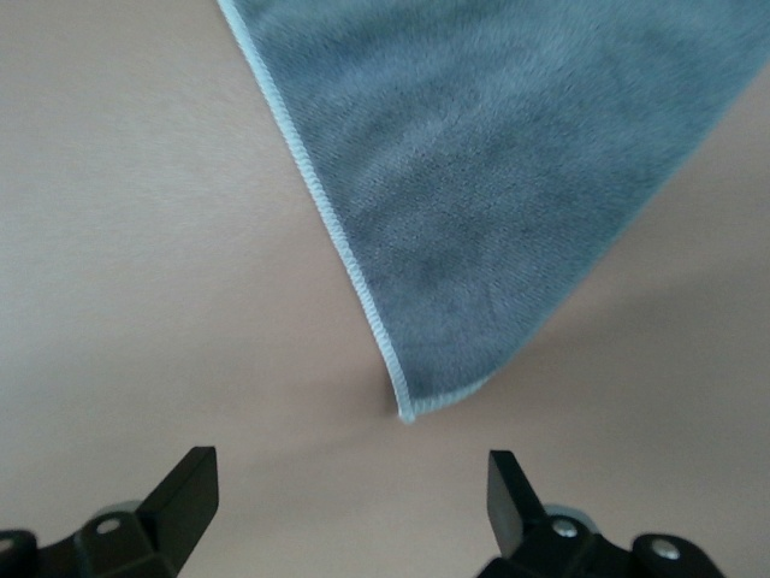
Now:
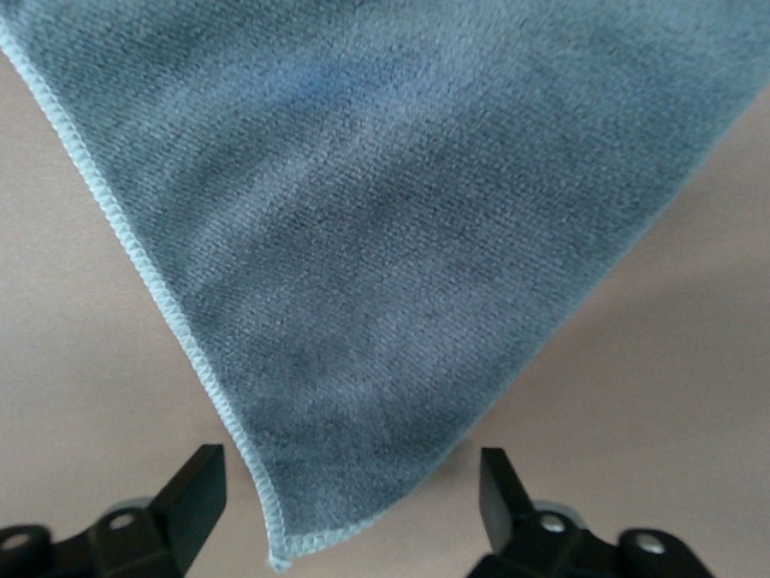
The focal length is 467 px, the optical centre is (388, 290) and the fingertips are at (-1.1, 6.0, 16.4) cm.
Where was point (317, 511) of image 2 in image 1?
[433, 381]
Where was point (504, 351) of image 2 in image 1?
[579, 252]
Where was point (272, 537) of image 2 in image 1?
[400, 400]
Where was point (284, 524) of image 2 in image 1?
[408, 391]
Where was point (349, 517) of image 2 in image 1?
[460, 382]
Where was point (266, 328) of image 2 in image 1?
[405, 241]
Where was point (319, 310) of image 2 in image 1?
[443, 229]
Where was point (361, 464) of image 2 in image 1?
[469, 342]
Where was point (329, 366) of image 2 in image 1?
[447, 271]
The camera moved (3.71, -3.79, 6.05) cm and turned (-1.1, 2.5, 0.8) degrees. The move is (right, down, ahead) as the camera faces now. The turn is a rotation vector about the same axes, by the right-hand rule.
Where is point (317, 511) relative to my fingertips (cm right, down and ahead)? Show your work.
In image 1: (433, 381)
Lens distortion: small
Without the rotation = (433, 381) rotated by (1.1, -2.5, -0.8) degrees = (414, 371)
Shift in y = 371 − 511 = -140 px
Pixels from centre = 371 − 290 = 81 px
Depth = (focal length × move down − pixels from centre × move ahead) / shift = (467 × (-3.79) − 81 × 6.05) / (-140) = (-1769.93 − 490.05) / (-140) = -2259.98 / (-140) = 16.1 cm
Right of the camera = (x − centre x) × depth / focal length = (317 − 388) × 16.1 / 467 = -2.4 cm
Down from the camera = (y − centre y) × depth / focal length = (511 − 290) × 16.1 / 467 = 7.6 cm
From the fingertips = (right, down, depth) − fingertips = (-2.4, 7.6, 16.1) − (-1.1, 6.0, 16.4) = (-1.3, 1.6, -0.3) cm
Between the fingers? maybe
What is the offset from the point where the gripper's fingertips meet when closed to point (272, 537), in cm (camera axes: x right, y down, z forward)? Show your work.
In image 1: (400, 400)
Lens distortion: small
Without the rotation = (400, 400) rotated by (1.1, -2.5, -0.8) degrees = (381, 391)
Shift in y = 391 − 537 = -146 px
Pixels from centre = 391 − 290 = 101 px
Depth = (focal length × move down − pixels from centre × move ahead) / shift = (467 × (-3.79) − 101 × 6.05) / (-146) = (-1769.93 − 611.05) / (-146) = -2380.98 / (-146) = 16.3 cm
Right of the camera = (x − centre x) × depth / focal length = (272 − 388) × 16.3 / 467 = -4.0 cm
Down from the camera = (y − centre y) × depth / focal length = (537 − 290) × 16.3 / 467 = 8.6 cm
From the fingertips = (right, down, depth) − fingertips = (-4.0, 8.6, 16.3) − (-1.1, 6.0, 16.4) = (-2.9, 2.6, -0.1) cm
Between the fingers? no
